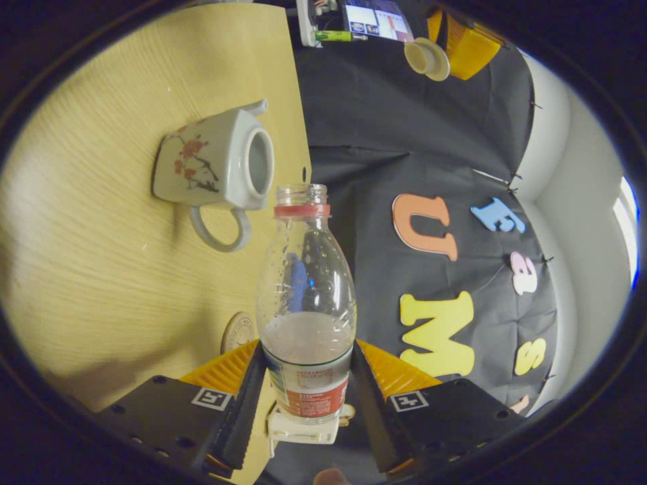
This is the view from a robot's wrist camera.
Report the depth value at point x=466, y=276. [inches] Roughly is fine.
About 29 in

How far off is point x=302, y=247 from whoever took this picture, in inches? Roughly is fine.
About 4 in

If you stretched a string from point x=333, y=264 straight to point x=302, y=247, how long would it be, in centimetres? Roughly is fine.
About 2 cm

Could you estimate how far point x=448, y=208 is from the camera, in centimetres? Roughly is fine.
About 94 cm

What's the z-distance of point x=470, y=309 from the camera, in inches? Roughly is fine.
About 26 in

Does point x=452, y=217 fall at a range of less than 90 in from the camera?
Yes

